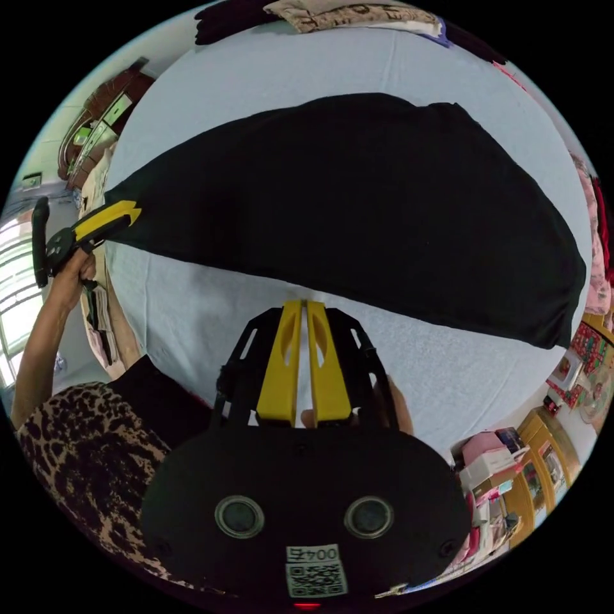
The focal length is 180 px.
The estimated depth of point column 246, row 265 from the camera is eight inches.
In this image, the depth of point column 255, row 187 is roughly seven inches.
Looking through the camera, point column 343, row 181 is about six inches away.
